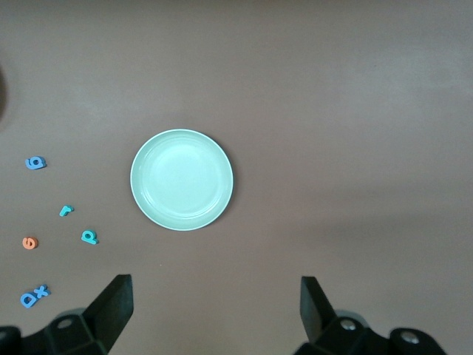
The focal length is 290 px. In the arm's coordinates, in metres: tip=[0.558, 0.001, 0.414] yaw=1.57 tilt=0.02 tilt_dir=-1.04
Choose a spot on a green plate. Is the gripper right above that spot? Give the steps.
Green plate: at (182, 180)
Going straight down, the gripper lands at: (233, 182)
Gap right in the image ~ -0.103 m
Gap up in the image ~ 0.006 m
Image right, in the arm's axes = (cos(yaw), sin(yaw)) = (cos(1.57), sin(1.57)) = (0.001, 1.000)
Image up, in the arm's axes = (-sin(yaw), cos(yaw)) = (-1.000, 0.001)
Move = gap right * image right + gap up * image up = -0.103 * (0.001, 1.000) + 0.006 * (-1.000, 0.001) = (-0.006, -0.103) m
Goal = tip + move = (0.558, 0.001) + (-0.006, -0.103) = (0.552, -0.102) m
Length of the move = sqrt((-0.006)**2 + (-0.103)**2) = 0.103 m
Lined up (within 0.02 m)? 0.103 >= 0.02, so no
